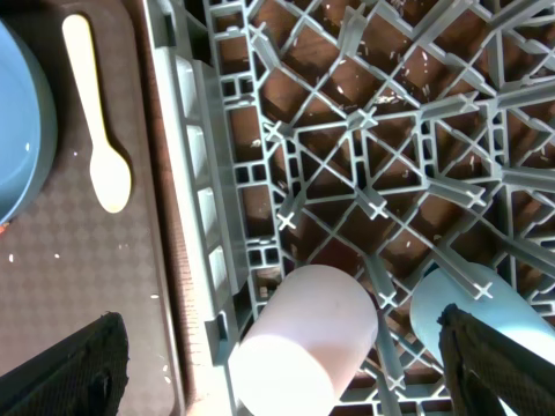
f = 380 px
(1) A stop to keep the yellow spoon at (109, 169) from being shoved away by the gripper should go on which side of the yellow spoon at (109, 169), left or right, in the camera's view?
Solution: left
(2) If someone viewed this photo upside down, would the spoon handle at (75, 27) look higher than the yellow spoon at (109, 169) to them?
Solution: no
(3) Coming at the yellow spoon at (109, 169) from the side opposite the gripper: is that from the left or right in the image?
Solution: left
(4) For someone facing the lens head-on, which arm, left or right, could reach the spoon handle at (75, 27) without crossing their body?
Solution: right
